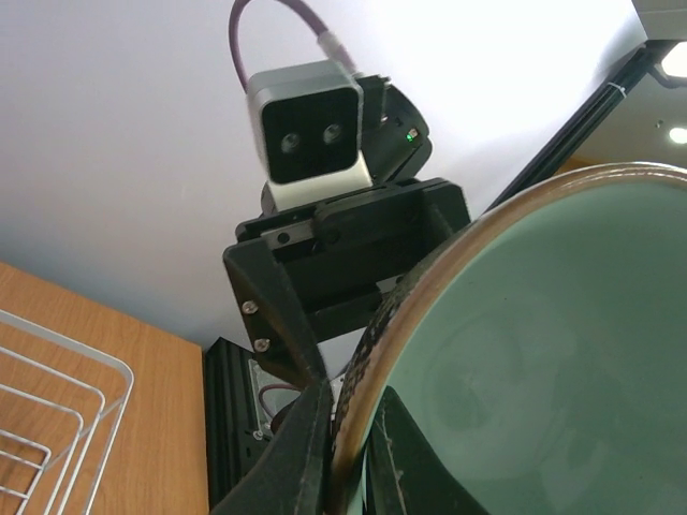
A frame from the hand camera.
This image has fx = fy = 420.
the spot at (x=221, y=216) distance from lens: 691 mm
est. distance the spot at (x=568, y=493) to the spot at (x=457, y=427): 40 mm
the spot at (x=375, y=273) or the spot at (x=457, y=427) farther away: the spot at (x=375, y=273)
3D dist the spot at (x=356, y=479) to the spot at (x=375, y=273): 159 mm
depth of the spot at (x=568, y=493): 124 mm
